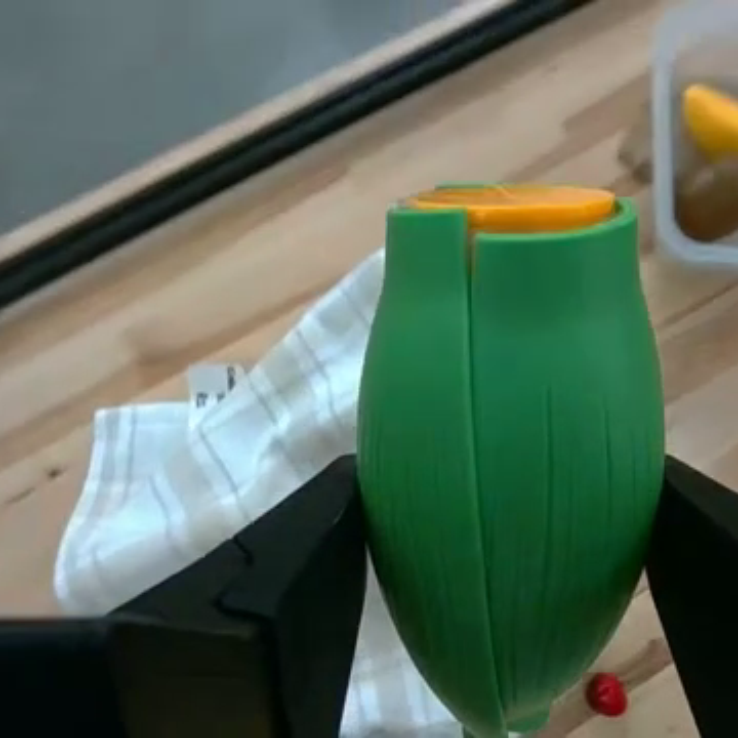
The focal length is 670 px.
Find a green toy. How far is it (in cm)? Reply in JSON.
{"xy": [513, 408], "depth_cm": 8.1}
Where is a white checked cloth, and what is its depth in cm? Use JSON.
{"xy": [193, 470], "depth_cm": 40.1}
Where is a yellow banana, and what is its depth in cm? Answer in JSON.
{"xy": [730, 126], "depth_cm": 43.2}
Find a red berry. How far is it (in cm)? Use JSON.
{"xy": [607, 700], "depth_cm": 38.1}
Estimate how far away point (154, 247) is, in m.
0.445
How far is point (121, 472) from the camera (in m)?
0.418
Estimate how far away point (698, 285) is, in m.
0.449
